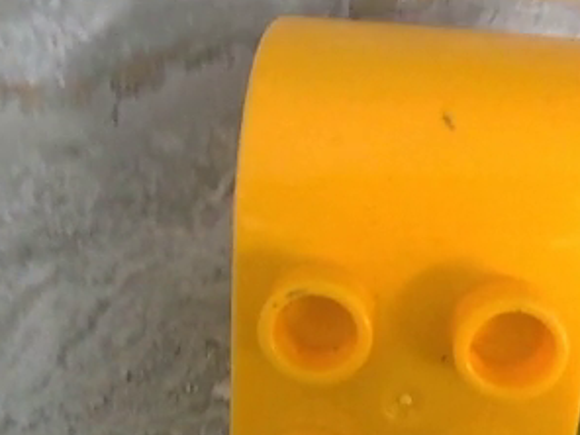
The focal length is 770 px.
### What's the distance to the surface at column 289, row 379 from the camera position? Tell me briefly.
The surface at column 289, row 379 lies at roughly 2.7 inches from the camera.

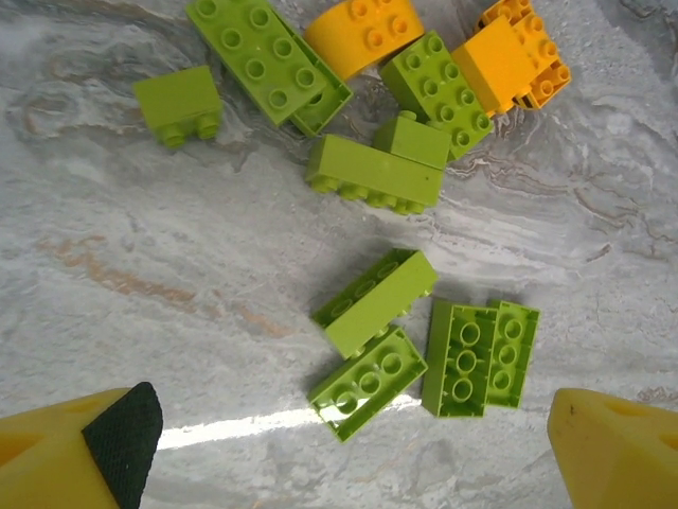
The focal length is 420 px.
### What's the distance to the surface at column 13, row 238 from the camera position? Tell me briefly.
The surface at column 13, row 238 lies at roughly 7.2 inches from the camera.

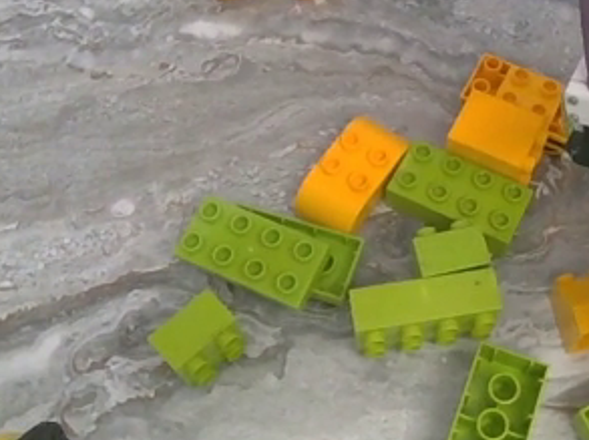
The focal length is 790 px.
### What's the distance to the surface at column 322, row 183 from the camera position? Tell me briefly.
The surface at column 322, row 183 lies at roughly 14.9 inches from the camera.

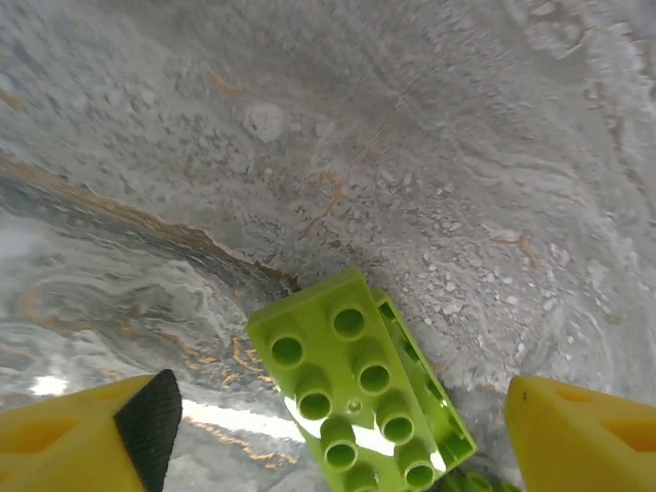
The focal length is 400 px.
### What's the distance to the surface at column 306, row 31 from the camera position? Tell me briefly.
The surface at column 306, row 31 lies at roughly 4.2 inches from the camera.

